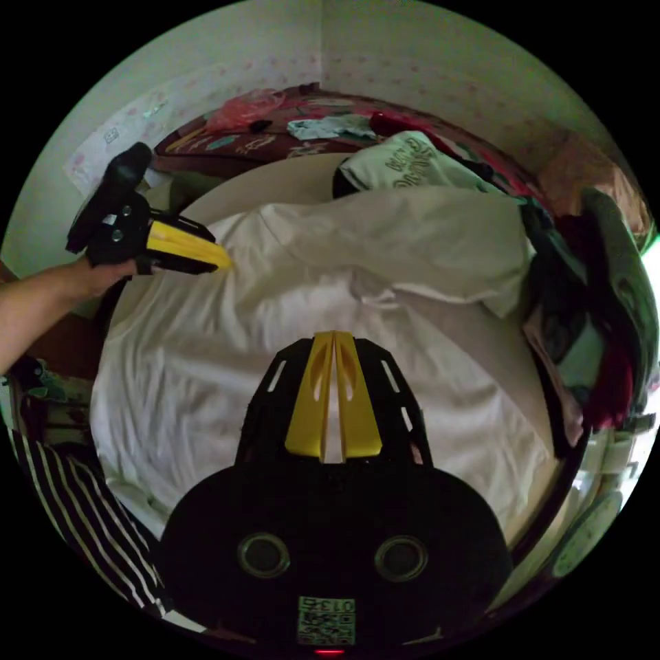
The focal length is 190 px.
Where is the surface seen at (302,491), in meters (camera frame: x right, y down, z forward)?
(-0.008, 0.042, 0.043)

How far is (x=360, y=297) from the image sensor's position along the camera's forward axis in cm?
26.3

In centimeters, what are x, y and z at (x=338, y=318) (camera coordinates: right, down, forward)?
(0.8, -2.5, 25.7)

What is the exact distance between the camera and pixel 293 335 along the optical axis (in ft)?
0.799

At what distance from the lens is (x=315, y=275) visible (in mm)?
268

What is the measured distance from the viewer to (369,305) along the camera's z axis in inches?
10.36

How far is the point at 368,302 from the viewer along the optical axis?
10.36 inches

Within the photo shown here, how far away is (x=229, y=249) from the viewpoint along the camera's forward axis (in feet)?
0.945

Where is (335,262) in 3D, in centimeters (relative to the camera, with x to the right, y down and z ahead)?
(0.5, -10.9, 27.4)

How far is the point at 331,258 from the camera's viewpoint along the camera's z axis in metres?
0.277

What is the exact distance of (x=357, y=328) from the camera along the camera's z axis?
0.254 metres

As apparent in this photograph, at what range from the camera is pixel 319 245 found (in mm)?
285
